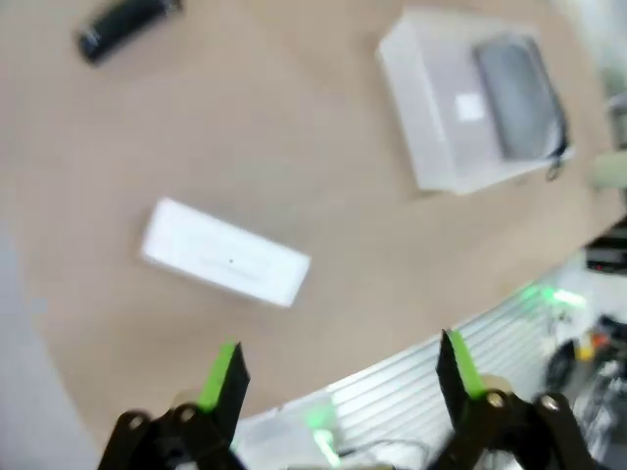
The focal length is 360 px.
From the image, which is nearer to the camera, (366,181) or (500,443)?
(500,443)

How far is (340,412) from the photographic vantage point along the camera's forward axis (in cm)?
54.8

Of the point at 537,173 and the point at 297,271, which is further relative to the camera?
the point at 537,173

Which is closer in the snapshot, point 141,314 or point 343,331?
point 141,314

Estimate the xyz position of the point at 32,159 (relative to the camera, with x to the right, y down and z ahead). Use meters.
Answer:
(-0.279, -0.081, 0.268)

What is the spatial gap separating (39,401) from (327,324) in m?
0.371

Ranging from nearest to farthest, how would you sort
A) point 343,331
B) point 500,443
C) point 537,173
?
1. point 500,443
2. point 343,331
3. point 537,173

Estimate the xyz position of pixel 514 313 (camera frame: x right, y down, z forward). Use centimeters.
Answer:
(45.7, 16.7, 70.9)

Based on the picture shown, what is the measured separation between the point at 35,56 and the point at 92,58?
3.36 inches

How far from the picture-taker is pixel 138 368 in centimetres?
31.9

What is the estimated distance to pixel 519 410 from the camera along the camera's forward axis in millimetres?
84

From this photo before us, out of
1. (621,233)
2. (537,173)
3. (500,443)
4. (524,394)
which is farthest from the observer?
(621,233)

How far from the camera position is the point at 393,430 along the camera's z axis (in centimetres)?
59.9

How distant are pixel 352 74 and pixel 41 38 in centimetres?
36.6

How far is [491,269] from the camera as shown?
48.4 centimetres

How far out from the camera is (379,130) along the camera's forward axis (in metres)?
0.406

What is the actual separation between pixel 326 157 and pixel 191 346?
0.247 meters

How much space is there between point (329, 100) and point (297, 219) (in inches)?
5.58

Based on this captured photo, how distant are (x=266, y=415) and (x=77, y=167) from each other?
42.7cm

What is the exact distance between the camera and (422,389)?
2.030ft

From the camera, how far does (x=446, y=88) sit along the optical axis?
443mm

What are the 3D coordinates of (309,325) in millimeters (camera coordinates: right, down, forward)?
(-5, 93, 382)

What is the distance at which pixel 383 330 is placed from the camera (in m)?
0.417
